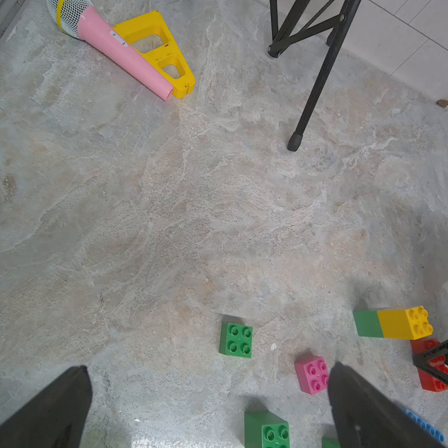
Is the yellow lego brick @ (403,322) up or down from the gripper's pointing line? down
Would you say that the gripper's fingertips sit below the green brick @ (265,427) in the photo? No.
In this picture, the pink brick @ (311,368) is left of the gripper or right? right
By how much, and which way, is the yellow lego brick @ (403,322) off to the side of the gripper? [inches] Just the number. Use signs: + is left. -9.3
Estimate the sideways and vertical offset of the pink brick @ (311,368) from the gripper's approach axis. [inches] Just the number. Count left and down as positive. -4.7, 7.3
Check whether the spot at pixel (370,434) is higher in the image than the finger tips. No.
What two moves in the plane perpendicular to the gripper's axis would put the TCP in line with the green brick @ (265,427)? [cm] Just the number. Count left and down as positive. -5.6, 19.2
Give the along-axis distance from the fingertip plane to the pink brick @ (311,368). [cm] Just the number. 13.8
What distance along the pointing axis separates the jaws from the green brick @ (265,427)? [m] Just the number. 0.082
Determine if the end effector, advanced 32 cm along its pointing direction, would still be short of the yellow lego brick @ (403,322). No.
